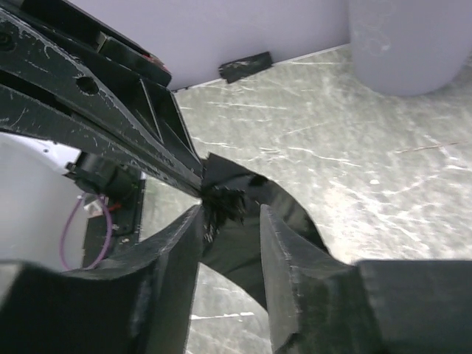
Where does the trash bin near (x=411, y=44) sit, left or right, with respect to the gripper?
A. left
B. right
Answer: B.
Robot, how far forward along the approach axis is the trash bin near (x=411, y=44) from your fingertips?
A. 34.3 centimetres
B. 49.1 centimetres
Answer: A.
